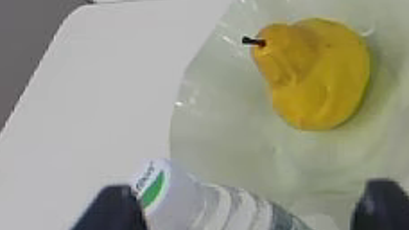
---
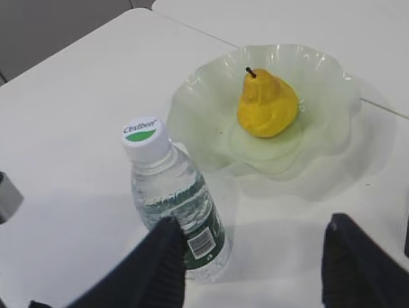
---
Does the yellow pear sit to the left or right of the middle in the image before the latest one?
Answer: right
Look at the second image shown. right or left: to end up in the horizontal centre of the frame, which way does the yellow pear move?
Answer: left
